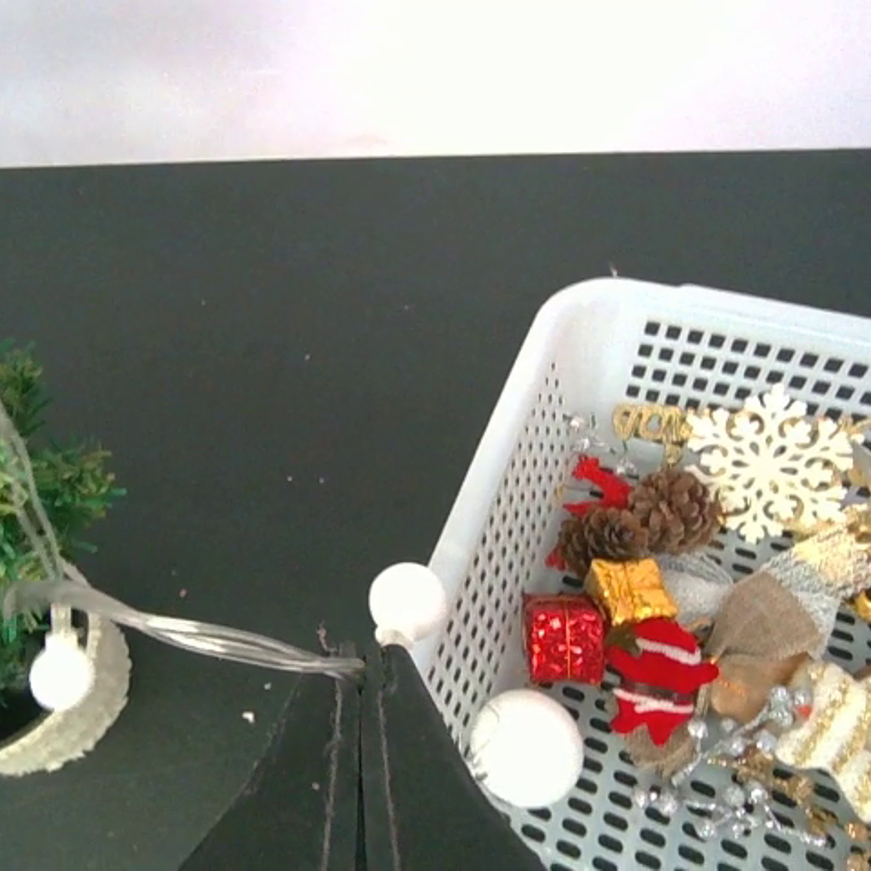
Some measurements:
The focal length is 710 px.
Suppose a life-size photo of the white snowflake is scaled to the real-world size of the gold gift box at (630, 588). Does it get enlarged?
No
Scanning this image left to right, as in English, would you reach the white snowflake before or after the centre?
After
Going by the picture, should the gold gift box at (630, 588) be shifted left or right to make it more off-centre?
Right
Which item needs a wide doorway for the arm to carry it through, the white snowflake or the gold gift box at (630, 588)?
The white snowflake
